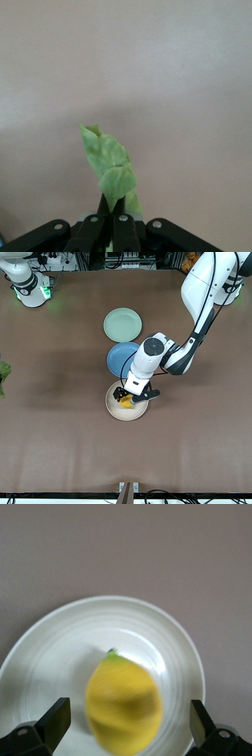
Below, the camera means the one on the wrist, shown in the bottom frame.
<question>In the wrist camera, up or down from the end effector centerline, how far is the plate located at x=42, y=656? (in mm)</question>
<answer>up 38</answer>
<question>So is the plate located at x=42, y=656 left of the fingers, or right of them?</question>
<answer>left</answer>
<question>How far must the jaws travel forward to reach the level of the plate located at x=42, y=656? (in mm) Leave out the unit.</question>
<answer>25</answer>
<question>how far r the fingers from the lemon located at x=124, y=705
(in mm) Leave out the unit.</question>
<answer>13</answer>
